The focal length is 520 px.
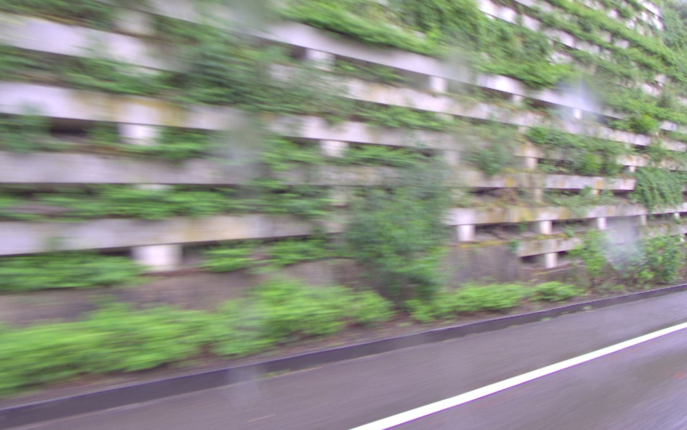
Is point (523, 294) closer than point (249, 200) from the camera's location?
No

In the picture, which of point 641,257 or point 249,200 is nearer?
point 249,200

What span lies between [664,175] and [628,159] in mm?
1666

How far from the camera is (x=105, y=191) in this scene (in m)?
5.09

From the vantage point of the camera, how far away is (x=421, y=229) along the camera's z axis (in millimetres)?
7255

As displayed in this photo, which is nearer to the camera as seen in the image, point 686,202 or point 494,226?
point 494,226

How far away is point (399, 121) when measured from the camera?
7330 millimetres

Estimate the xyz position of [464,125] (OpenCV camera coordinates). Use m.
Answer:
(1.94, -1.38, 8.23)

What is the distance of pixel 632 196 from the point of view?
12.5m

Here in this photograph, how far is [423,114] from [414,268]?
319 cm

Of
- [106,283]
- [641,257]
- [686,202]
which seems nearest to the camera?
[106,283]

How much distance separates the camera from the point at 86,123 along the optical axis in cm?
513

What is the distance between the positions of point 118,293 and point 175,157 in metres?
1.40

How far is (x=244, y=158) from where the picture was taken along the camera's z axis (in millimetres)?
5690

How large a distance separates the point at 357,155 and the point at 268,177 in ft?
4.65

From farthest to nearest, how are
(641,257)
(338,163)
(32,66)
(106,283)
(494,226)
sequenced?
1. (641,257)
2. (494,226)
3. (338,163)
4. (32,66)
5. (106,283)

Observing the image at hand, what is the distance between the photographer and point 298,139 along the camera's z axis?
6610 mm

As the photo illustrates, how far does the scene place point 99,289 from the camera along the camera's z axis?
15.3 ft

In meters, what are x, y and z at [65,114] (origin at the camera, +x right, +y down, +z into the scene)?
(-2.54, -0.89, 4.89)

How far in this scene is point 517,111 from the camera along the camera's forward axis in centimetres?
960

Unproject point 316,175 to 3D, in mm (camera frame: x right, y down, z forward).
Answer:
(-322, -452, 6220)

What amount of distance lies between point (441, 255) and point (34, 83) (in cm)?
455

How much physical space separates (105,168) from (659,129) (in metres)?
14.6
